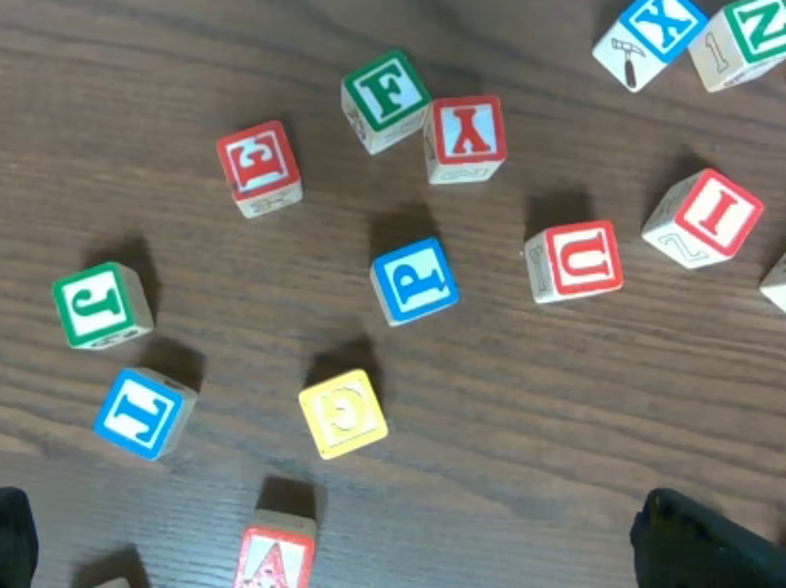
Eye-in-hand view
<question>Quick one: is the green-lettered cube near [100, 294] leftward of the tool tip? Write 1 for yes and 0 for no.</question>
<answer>1</answer>
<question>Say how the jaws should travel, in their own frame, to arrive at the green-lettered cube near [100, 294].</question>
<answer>Left: 9.7 centimetres, down: 4.0 centimetres and forward: 17.0 centimetres</answer>
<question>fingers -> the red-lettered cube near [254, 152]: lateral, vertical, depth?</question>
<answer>Left: 3.2 centimetres, up: 1.3 centimetres and forward: 20.3 centimetres</answer>
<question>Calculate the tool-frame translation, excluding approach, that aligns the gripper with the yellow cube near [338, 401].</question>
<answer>Right: 0.5 centimetres and down: 7.9 centimetres</answer>
